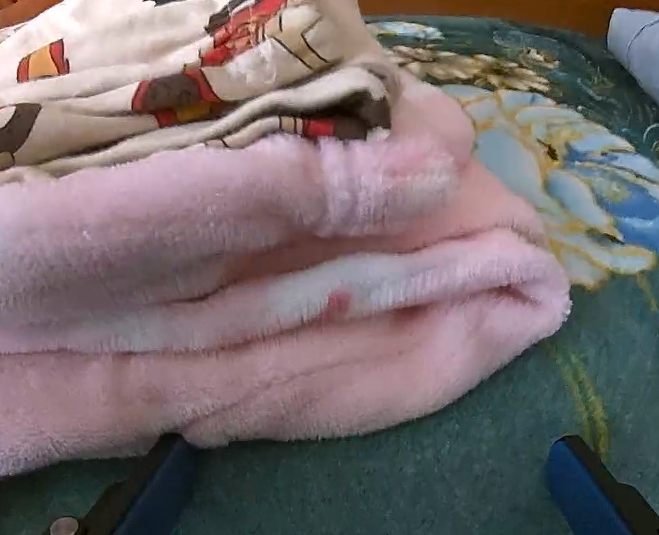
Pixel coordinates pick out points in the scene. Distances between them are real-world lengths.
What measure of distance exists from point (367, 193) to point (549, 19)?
639mm

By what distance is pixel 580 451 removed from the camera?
8.0 cm

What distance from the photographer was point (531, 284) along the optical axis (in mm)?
103

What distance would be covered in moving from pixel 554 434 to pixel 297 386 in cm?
7.4

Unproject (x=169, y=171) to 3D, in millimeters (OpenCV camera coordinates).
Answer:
(-29, -18, 71)

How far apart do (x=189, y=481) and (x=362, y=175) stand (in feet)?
0.272

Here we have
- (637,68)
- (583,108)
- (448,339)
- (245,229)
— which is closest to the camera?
(245,229)

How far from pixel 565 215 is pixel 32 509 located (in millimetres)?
235

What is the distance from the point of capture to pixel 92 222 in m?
0.066

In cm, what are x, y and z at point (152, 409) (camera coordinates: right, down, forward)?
(-4.2, 3.2, 8.8)

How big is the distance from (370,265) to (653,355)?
4.49 inches

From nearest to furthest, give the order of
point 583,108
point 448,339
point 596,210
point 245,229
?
point 245,229 → point 448,339 → point 596,210 → point 583,108

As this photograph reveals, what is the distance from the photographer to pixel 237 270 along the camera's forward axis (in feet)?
0.290

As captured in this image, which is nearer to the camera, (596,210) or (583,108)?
(596,210)

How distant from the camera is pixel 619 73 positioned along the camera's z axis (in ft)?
1.208

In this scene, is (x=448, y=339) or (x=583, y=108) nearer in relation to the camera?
(x=448, y=339)

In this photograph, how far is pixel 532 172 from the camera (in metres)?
0.201

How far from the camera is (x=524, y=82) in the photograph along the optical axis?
0.999 feet

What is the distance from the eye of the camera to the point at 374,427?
102 millimetres

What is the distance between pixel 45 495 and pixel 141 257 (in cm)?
8.3

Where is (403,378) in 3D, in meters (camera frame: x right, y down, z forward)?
(0.018, 0.027, 0.102)

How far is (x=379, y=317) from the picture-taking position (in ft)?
0.330

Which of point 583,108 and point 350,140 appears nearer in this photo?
point 350,140
